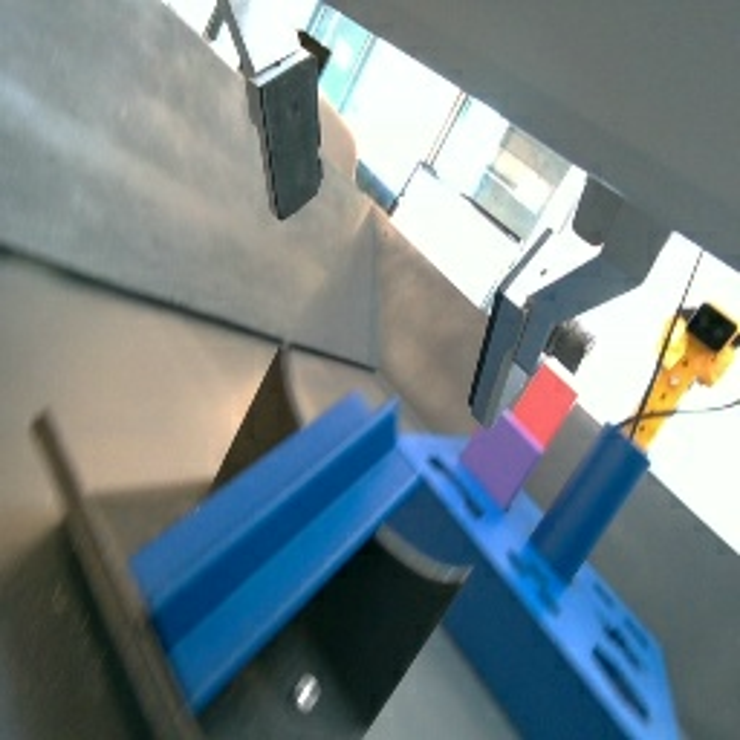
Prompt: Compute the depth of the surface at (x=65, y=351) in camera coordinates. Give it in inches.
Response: Approx. 9.6 inches.

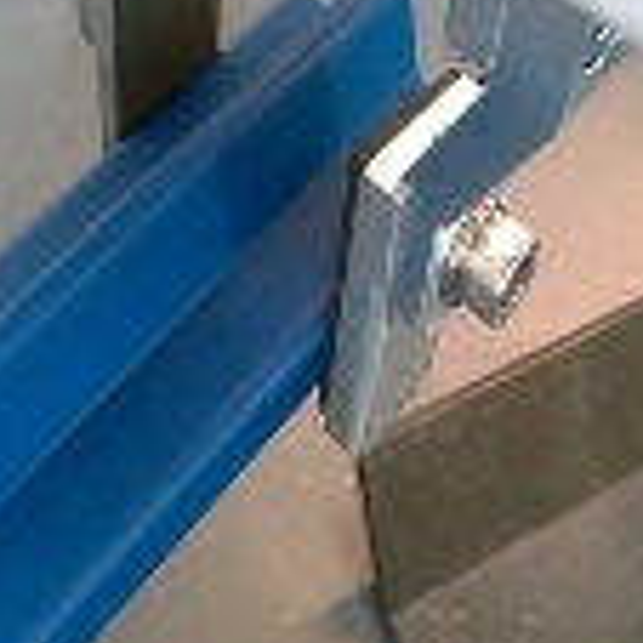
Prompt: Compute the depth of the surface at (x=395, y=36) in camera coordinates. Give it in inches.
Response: Approx. 6.2 inches.

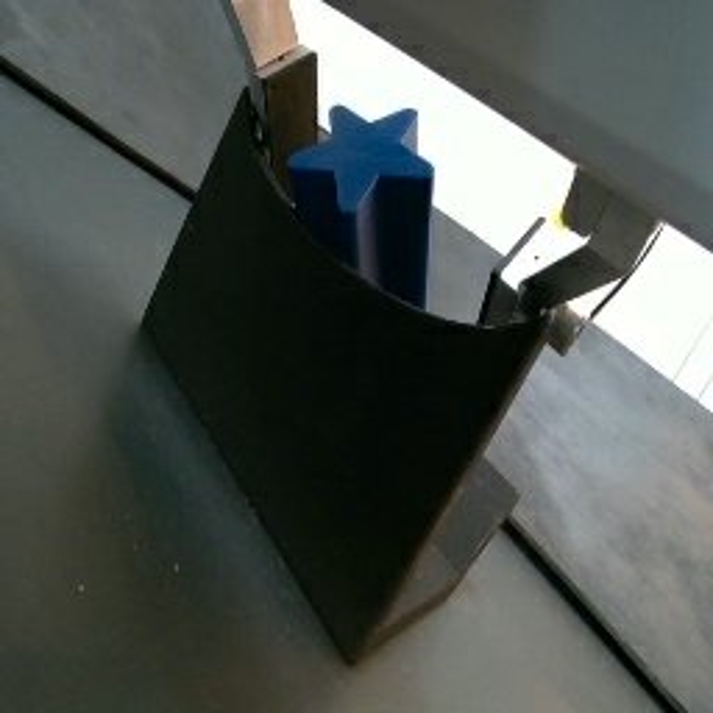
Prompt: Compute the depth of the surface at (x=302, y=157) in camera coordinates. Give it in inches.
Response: Approx. 5.1 inches.

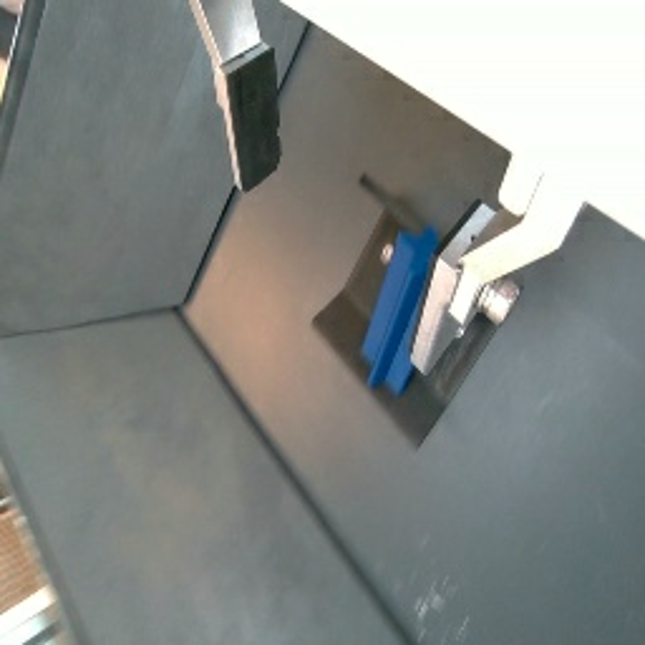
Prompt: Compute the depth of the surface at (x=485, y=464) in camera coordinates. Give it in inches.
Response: Approx. 12.5 inches.

